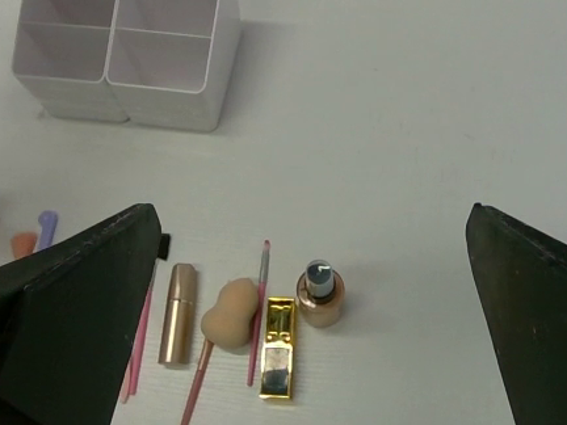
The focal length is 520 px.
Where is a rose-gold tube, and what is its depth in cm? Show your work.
Location: (177, 328)
Opposite edges: (173, 363), (185, 264)
Size in the image = √((185 − 173)² + (363 − 264)²) = 100 px
Actual size ≈ 7.8 cm
Distance = focal length × actual size ÷ size in the image = 520 × 7.8 ÷ 100 = 40.6 cm
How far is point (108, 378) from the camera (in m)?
0.114
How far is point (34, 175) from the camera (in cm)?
50.1
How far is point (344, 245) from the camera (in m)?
0.456
